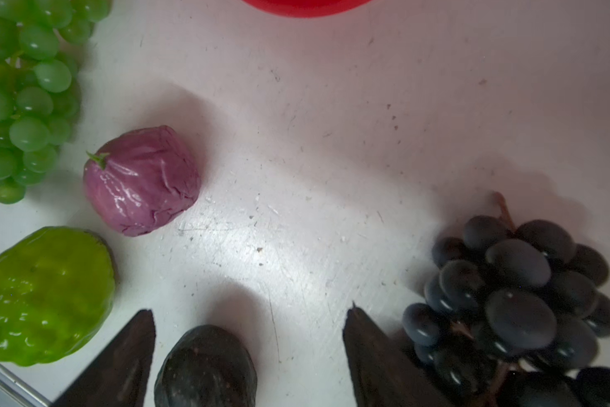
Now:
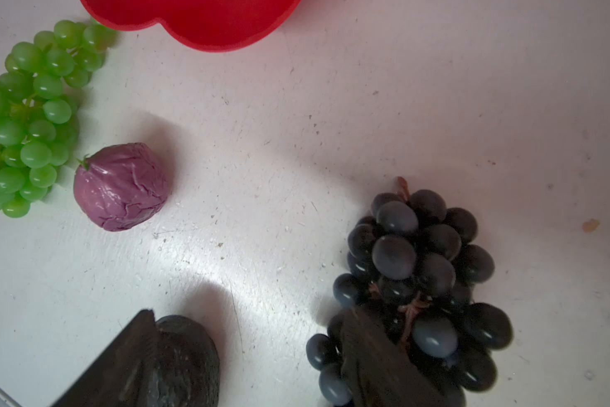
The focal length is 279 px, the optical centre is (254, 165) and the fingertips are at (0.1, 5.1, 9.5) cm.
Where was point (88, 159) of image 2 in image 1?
[103, 154]
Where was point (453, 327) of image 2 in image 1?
[575, 400]
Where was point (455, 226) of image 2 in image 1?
[583, 272]
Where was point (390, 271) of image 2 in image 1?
[517, 339]
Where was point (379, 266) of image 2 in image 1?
[497, 326]
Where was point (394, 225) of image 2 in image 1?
[518, 275]
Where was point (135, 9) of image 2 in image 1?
out of view
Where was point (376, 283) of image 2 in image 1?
[466, 326]
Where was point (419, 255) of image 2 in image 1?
[557, 323]
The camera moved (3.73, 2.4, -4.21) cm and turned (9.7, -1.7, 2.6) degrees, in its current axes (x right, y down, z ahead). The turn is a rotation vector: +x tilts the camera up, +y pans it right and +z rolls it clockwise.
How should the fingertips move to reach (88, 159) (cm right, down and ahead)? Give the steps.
In image 1: (103, 154)
Lens distortion: small
Corrected for the turn = (103, 154) rotated by (-9.7, 1.7, -2.6) degrees = (113, 208)
Disparity in y = 208 - 159 = 49 px
Pixels from centre = 208 - 165 = 43 px
Depth = (focal length × move down - pixels from centre × move ahead) / disparity = (279 × 2.4 - 43 × (-4.21)) / 49 = (669.6 - (-181.03)) / 49 = 850.63 / 49 = 17.4 cm
Right of the camera = (x - centre x) × depth / focal length = (88 - 254) × 17.4 / 279 = -10.4 cm
Down from the camera = (y - centre y) × depth / focal length = (159 - 165) × 17.4 / 279 = -0.4 cm
Offset = (right, down, depth) - fingertips = (-10.4, -0.4, 17.4) - (0.1, 5.1, 9.5) = (-10.5, -5.5, 7.9) cm
Is that point where the fingertips would close? no
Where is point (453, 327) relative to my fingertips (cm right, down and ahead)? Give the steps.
In image 1: (575, 400)
Lens distortion: small
Corrected for the turn = (575, 400) rotated by (-9.7, 1.7, -2.6) degrees = (672, 488)
Disparity in x = 672 - 453 = 219 px
Pixels from centre = 672 - 254 = 418 px
Depth = (focal length × move right - pixels from centre × move ahead) / disparity = (279 × 3.73 - 418 × (-4.21)) / 219 = (1040.67 - (-1759.78)) / 219 = 2800.45 / 219 = 12.8 cm
Right of the camera ≈ 9.2 cm
Down from the camera ≈ 7.0 cm
Offset = (right, down, depth) - fingertips = (9.2, 7.0, 12.8) - (0.1, 5.1, 9.5) = (9.1, 1.9, 3.3) cm
Is that point where the fingertips would close? no
